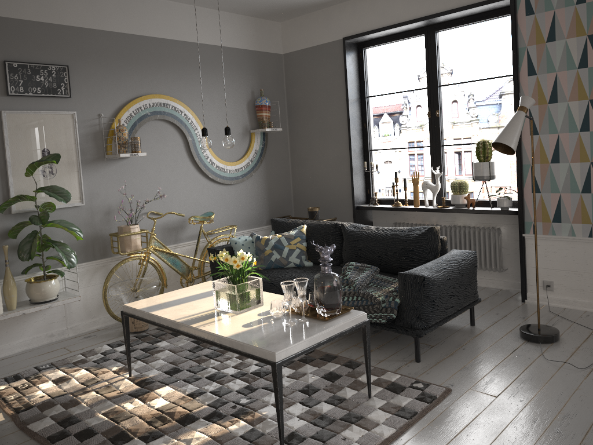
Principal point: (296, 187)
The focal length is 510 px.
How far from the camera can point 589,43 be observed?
13.0ft

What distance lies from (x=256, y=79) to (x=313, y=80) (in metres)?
0.66

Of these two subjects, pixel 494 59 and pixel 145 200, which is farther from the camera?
pixel 494 59

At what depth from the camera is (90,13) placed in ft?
14.7

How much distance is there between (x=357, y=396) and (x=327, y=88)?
3.66 metres

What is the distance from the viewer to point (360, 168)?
5.69 metres

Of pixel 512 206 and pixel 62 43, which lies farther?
pixel 512 206

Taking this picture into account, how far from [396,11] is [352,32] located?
560 mm

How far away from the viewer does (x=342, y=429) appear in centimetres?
257

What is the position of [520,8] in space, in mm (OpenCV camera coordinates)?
(1872, -1488, 4274)

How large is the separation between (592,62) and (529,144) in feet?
2.55

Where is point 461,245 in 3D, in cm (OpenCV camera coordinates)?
(164, 58, 511)

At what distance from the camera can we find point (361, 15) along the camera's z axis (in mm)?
5372

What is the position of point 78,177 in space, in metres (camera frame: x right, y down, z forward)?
(-1.87, -0.09, 4.38)

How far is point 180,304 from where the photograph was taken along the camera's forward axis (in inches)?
128

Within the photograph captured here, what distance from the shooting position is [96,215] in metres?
4.52

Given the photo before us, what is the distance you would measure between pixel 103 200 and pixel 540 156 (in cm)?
378

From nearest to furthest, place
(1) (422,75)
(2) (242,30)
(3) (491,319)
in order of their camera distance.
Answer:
1. (3) (491,319)
2. (2) (242,30)
3. (1) (422,75)

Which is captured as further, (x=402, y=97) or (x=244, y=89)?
(x=402, y=97)

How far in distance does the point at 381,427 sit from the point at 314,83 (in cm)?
411

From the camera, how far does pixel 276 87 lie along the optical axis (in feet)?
20.1

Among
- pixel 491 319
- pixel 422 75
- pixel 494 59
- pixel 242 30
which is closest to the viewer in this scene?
pixel 491 319

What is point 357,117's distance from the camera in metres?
5.65
